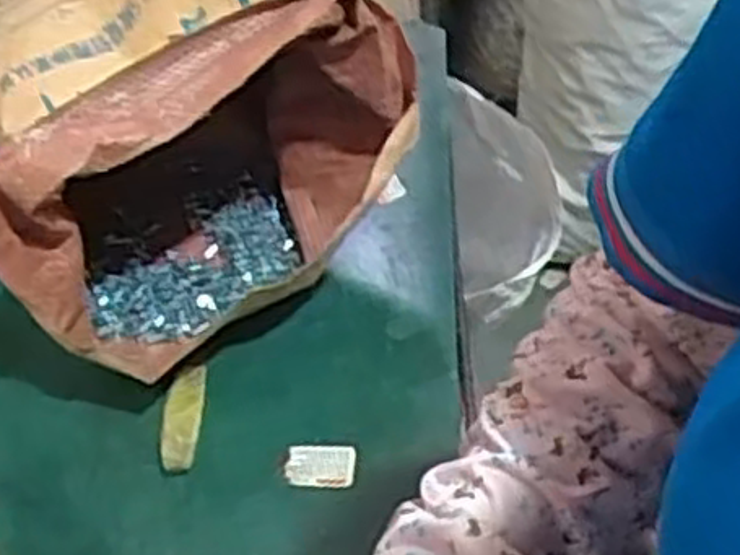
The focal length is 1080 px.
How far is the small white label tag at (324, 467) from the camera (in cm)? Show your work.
Edge pixels: (283, 465), (356, 468)
Real size ≈ 4.5 cm
Size in the image = √((356 - 283)² + (468 - 465)²) = 73 px
Distance from the camera = focal length · real size / size in the image = 1080 · 4.5 / 73 = 66.6 cm
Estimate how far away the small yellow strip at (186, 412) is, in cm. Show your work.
Edge pixels: (193, 365), (173, 474)
Real size ≈ 7.0 cm
Size in the image = √((193 - 173)² + (474 - 365)²) = 111 px
Distance from the camera = focal length · real size / size in the image = 1080 · 7.0 / 111 = 68.1 cm
